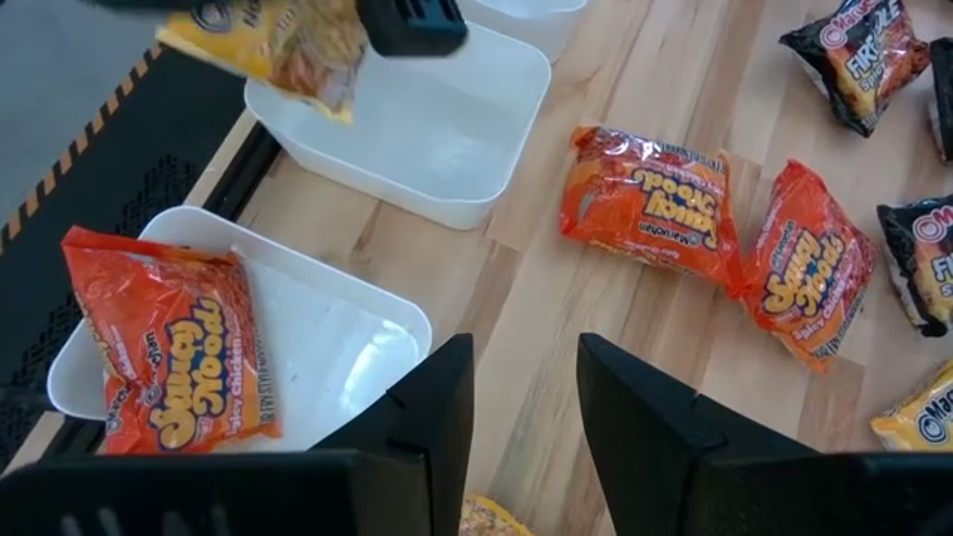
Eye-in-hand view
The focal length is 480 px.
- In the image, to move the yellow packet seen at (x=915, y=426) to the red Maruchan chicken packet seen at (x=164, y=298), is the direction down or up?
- Up.
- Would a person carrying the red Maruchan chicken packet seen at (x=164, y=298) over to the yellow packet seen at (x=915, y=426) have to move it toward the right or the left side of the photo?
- Right.
